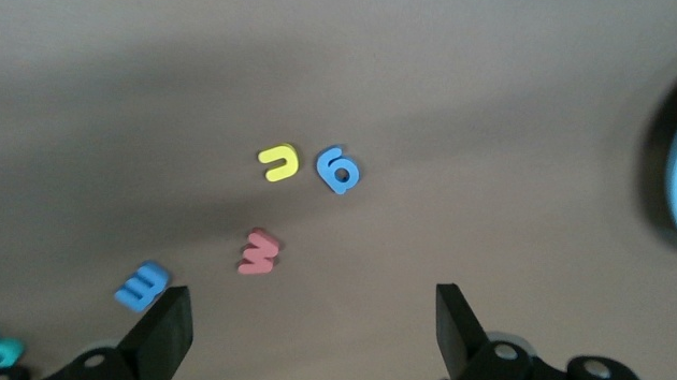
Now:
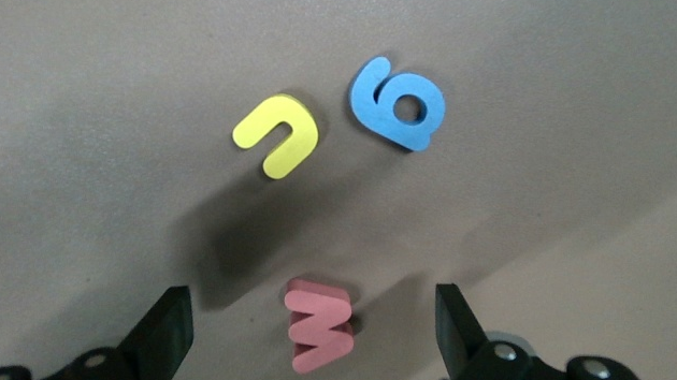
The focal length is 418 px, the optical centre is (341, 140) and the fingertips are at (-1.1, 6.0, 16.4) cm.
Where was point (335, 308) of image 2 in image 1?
[270, 249]
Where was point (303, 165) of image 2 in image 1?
[285, 180]
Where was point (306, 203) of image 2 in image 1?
[278, 196]
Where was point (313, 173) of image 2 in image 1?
[287, 184]
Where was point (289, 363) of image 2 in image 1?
[237, 267]
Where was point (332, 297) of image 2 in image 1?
[271, 243]
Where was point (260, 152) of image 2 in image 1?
[268, 167]
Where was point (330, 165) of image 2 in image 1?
[297, 184]
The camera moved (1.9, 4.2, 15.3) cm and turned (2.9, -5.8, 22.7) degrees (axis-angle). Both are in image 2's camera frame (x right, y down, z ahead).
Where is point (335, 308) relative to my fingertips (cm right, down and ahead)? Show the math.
In image 1: (270, 249)
Lens distortion: small
Corrected for the turn = (270, 249) rotated by (-2.9, 5.8, -22.7) degrees = (363, 282)
Shift in x = 363 - 335 = 28 px
Pixels from centre = 363 - 341 = 22 px
Depth = (focal length * move right - pixels from centre * move ahead) / shift = (418 * 1.9 - 22 * 15.3) / 28 = (794.2 - 336.6) / 28 = 457.6 / 28 = 16.3 cm
Right of the camera = (x - centre x) * depth / focal length = (335 - 341) * 16.3 / 418 = -0.2 cm
Down from the camera = (y - centre y) * depth / focal length = (308 - 140) * 16.3 / 418 = 6.6 cm
From the fingertips = (right, down, depth) - fingertips = (-0.2, 6.6, 16.3) - (-1.1, 6.0, 16.4) = (0.9, 0.6, -0.1) cm
Between the fingers? yes
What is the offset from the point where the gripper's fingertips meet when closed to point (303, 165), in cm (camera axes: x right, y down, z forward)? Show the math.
In image 1: (285, 180)
Lens distortion: small
Corrected for the turn = (285, 180) rotated by (-2.9, 5.8, -22.7) degrees = (350, 211)
Shift in x = 350 - 303 = 47 px
Pixels from centre = 350 - 341 = 9 px
Depth = (focal length * move right - pixels from centre * move ahead) / shift = (418 * 1.9 - 9 * 15.3) / 47 = (794.2 - 137.7) / 47 = 656.5 / 47 = 14.0 cm
Right of the camera = (x - centre x) * depth / focal length = (303 - 341) * 14.0 / 418 = -1.3 cm
Down from the camera = (y - centre y) * depth / focal length = (165 - 140) * 14.0 / 418 = 0.8 cm
From the fingertips = (right, down, depth) - fingertips = (-1.3, 0.8, 14.0) - (-1.1, 6.0, 16.4) = (-0.2, -5.2, -2.4) cm
Between the fingers? no
